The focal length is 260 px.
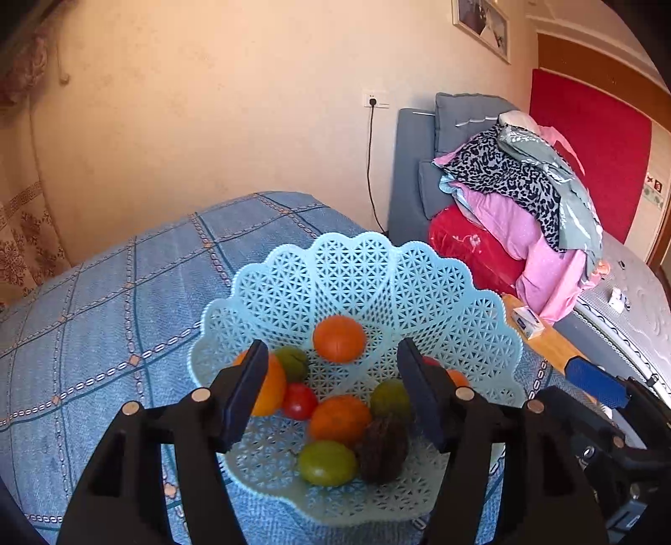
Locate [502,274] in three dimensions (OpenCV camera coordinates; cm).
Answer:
(78.0, -1.2, 100.2)

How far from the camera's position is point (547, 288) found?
813 mm

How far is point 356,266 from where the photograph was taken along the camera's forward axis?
23.1 centimetres

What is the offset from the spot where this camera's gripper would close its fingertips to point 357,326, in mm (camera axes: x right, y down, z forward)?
(16, -5, 25)

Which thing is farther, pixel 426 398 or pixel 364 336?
pixel 364 336

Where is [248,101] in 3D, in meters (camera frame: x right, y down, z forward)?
(-0.322, -0.676, 0.786)

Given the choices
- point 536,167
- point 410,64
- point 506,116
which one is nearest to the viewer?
point 536,167

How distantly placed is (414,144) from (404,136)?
7.2 centimetres

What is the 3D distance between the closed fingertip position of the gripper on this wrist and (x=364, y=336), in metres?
0.032

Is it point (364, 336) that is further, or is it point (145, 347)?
point (145, 347)

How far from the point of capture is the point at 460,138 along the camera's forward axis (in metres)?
1.156

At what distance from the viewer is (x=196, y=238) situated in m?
0.334

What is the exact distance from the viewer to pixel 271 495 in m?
0.082

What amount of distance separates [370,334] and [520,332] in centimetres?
82.6

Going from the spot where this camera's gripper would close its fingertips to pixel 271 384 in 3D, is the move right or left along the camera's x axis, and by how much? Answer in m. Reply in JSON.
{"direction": "left", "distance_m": 0.035}

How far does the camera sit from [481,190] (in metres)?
1.038

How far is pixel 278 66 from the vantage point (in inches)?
29.60

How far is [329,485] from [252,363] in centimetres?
7.5

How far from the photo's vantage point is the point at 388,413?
131mm

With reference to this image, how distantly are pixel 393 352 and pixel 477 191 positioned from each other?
1180mm

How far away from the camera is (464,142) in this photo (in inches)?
46.30

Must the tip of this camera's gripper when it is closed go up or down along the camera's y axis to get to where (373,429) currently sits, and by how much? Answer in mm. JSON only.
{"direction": "down", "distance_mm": 41}

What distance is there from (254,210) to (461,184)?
1.114 m

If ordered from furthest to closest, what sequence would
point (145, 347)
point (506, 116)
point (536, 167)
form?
point (506, 116), point (536, 167), point (145, 347)

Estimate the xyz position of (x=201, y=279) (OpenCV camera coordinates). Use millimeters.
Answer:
(-148, 3, 264)

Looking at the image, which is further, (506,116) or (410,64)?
(506,116)

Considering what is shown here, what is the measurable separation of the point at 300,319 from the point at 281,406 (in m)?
0.083
